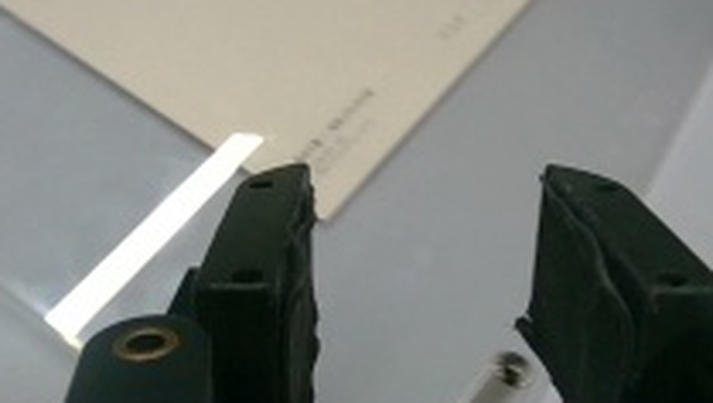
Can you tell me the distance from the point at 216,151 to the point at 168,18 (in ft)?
0.19

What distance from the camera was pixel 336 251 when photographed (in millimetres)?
204

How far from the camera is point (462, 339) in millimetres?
195

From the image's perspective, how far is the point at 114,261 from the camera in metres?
0.19

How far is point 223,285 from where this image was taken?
0.08m

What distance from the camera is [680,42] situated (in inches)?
11.92

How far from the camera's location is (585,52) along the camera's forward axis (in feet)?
0.93

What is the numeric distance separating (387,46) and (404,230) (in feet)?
0.26

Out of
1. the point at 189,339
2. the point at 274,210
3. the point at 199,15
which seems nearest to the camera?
the point at 189,339

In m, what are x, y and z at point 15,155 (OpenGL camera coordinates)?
(-0.091, 0.012, -0.202)

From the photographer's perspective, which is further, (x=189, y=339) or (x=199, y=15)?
(x=199, y=15)

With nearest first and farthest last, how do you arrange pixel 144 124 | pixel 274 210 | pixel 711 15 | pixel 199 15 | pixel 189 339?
pixel 189 339 < pixel 274 210 < pixel 144 124 < pixel 199 15 < pixel 711 15

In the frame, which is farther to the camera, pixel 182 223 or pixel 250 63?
pixel 250 63

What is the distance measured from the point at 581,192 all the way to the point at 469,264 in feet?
0.38

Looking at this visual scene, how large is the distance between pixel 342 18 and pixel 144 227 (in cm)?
11.0

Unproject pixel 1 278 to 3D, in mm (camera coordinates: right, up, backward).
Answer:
(-85, -19, -180)

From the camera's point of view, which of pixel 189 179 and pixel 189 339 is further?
pixel 189 179

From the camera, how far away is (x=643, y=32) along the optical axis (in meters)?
0.30

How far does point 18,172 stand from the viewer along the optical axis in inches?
7.84

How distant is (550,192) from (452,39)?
179mm

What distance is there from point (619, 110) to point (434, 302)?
11.6cm

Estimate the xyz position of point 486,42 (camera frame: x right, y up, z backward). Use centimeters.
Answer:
(4.7, 5.7, -27.4)

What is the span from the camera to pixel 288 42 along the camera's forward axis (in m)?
0.25
